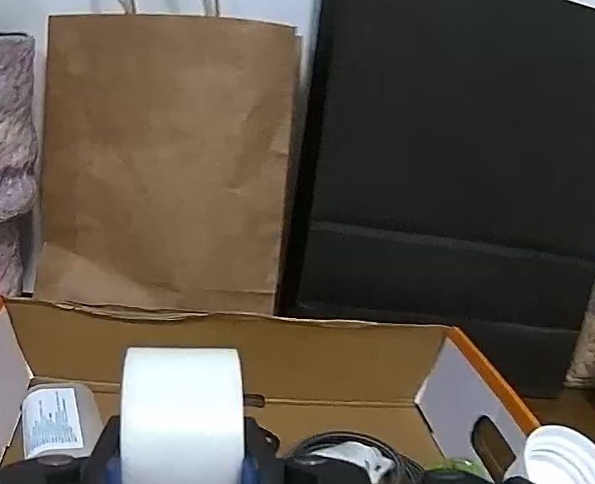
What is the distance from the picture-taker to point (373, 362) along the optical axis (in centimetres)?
45.7

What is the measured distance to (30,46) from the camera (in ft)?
1.46

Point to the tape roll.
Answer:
[182, 442]

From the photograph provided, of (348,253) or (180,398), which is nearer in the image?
(180,398)

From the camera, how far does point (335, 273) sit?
0.48 m

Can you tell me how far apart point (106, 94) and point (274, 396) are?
0.27 metres

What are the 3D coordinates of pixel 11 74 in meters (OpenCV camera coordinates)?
(-0.211, -0.131, 0.431)

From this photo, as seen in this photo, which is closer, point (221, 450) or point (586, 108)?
point (221, 450)

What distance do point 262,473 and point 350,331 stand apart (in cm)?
33.9

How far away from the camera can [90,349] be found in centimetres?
41.4

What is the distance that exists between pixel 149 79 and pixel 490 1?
0.27 meters

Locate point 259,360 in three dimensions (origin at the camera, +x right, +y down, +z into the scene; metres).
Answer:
(-0.026, 0.084, 0.441)

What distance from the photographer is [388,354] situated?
0.46m

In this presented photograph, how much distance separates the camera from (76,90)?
0.48m

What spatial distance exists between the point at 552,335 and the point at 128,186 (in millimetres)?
376

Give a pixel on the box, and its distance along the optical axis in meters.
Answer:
(467, 369), 0.423 meters

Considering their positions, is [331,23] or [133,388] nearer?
[133,388]

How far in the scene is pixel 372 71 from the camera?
439 millimetres

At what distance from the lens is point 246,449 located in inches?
4.88
